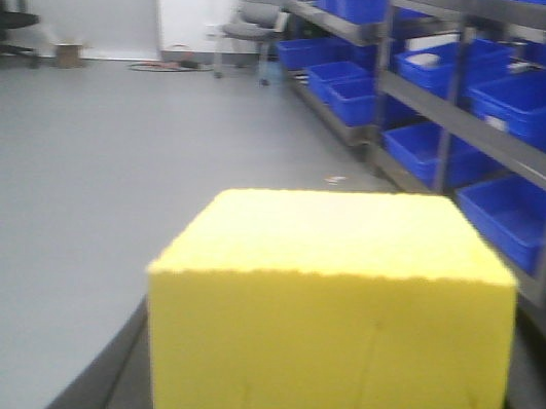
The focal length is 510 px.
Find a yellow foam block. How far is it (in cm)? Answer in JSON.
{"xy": [329, 317], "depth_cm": 7.2}
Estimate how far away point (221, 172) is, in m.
2.667
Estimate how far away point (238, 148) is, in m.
2.956
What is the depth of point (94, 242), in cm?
195.0
